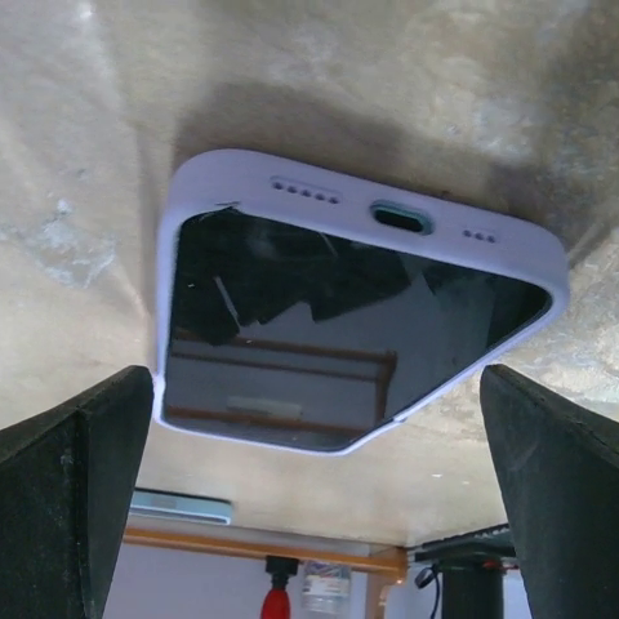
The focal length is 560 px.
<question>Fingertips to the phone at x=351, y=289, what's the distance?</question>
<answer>~4 cm.</answer>
